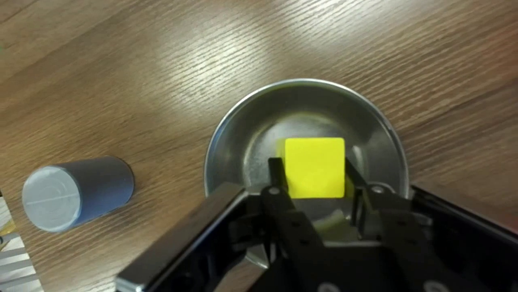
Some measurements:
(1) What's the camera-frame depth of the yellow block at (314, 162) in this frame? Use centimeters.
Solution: 15.7 centimeters
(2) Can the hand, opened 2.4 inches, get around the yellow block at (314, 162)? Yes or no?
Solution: yes
